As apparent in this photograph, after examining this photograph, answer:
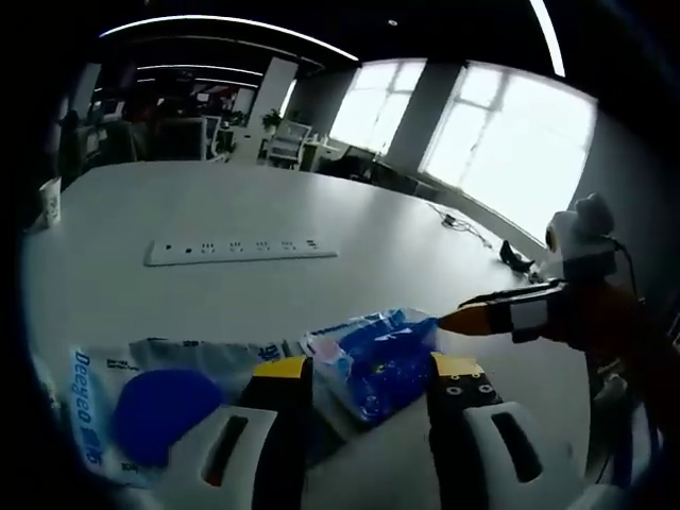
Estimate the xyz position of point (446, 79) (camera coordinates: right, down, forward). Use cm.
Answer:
(107.1, -232.3, 199.5)

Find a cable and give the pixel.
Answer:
[462,226]

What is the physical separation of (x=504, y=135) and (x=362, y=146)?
2.157 m

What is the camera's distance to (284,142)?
249.6 centimetres

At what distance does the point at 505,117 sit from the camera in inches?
64.27

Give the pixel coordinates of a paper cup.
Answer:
(50, 201)

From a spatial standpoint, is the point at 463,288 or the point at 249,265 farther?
the point at 463,288

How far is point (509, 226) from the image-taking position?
173.9 centimetres

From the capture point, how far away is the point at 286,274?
0.899 ft

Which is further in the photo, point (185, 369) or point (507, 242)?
point (507, 242)

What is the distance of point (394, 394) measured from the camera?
0.169 meters

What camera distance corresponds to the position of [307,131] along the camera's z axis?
257.5 cm

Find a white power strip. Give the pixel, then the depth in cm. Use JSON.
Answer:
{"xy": [239, 252], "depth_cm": 27.2}

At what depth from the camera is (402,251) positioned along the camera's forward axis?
47.8 cm

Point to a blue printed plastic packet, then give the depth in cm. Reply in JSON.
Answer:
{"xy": [377, 356], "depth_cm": 18.2}

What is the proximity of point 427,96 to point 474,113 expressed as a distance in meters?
0.725

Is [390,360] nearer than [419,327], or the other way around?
[390,360]

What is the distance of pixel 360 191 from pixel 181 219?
66.8 centimetres

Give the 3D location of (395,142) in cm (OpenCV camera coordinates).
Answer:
(45.0, -160.8, 271.3)

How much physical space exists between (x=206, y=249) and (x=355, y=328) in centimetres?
22.0

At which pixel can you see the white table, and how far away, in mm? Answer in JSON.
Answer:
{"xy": [404, 266], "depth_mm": 419}

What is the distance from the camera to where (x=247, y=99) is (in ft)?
13.078
